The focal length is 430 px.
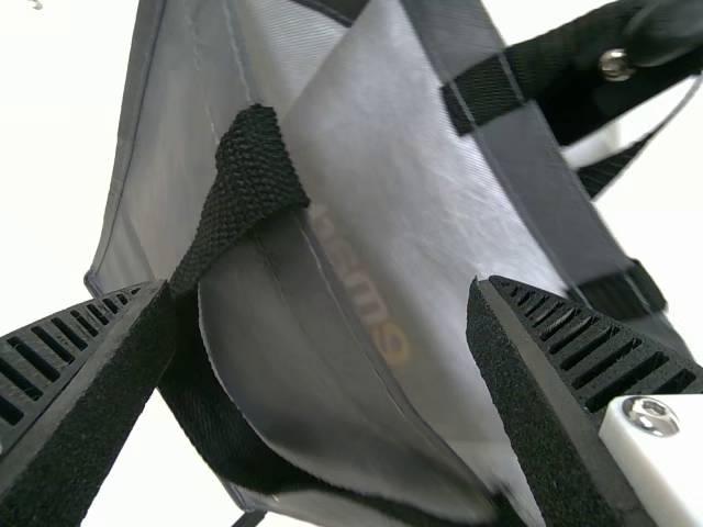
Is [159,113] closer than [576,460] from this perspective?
No

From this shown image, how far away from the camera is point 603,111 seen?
7.50 inches

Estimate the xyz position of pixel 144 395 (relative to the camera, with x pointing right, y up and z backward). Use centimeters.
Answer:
(-4.7, -3.0, -9.7)

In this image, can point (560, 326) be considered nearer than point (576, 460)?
No

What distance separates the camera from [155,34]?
0.167 metres

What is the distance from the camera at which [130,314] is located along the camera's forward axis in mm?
95

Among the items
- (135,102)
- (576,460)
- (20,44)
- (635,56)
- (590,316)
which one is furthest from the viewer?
(20,44)

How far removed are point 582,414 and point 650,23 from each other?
0.167m

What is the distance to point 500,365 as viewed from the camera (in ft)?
0.306

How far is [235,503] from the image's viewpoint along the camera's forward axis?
437mm

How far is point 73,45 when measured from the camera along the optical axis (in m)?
0.493

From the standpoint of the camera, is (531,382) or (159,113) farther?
(159,113)

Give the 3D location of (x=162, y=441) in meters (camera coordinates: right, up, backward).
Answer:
(-0.186, -0.175, -0.418)

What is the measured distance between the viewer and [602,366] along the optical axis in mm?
78

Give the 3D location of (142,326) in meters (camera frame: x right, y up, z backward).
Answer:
(-0.047, -0.014, -0.096)

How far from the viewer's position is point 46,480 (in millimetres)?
63

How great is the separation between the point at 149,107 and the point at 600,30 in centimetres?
19.4

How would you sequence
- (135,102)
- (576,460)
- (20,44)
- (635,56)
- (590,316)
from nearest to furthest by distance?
(576,460)
(590,316)
(635,56)
(135,102)
(20,44)

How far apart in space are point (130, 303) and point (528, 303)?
0.302 feet

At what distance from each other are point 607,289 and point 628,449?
0.549 feet

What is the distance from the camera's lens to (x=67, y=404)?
0.227ft

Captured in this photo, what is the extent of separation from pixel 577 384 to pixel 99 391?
0.280ft

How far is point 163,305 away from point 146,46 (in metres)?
0.124
